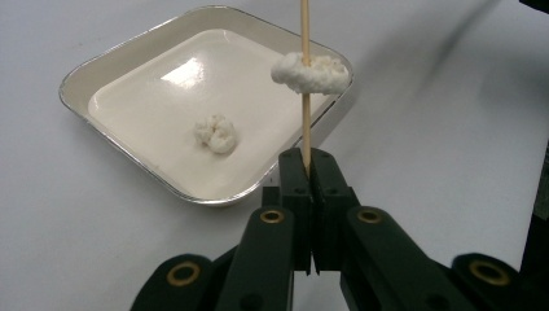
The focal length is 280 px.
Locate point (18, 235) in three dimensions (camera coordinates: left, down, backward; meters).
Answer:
(0.124, 0.038, -0.135)

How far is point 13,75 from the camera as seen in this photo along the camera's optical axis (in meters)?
0.20

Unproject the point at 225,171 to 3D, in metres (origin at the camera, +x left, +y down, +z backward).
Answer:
(0.028, 0.009, -0.159)

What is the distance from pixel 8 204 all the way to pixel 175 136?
9.0cm

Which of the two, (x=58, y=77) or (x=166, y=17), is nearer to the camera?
(x=58, y=77)

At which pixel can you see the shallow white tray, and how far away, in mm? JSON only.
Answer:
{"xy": [148, 97], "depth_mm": 193}

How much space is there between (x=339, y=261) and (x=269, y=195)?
0.03 meters

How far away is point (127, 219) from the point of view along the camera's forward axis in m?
0.14

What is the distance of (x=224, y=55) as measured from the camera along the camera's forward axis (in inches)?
8.87

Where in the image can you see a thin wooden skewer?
[304, 123]

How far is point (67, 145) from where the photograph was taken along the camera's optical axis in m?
0.17

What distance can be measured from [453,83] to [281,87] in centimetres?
13.7

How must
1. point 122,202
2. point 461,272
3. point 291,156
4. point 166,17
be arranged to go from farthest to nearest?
point 166,17 → point 122,202 → point 291,156 → point 461,272

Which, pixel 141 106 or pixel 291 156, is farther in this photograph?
pixel 141 106

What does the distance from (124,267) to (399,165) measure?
157 mm

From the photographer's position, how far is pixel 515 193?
0.16 metres

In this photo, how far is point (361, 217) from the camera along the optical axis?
6.7 centimetres

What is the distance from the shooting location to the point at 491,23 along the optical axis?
0.916ft

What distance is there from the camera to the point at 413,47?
249 millimetres
